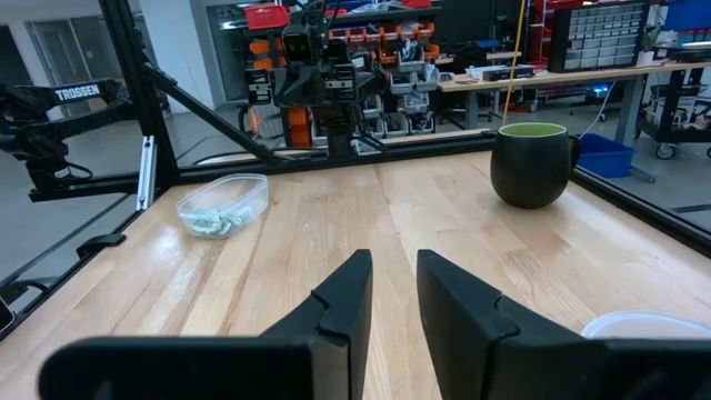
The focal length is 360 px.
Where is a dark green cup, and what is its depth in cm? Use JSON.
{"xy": [537, 151], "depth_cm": 45.6}
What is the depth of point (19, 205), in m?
3.20
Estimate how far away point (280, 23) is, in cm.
234.3
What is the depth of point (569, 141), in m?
0.47
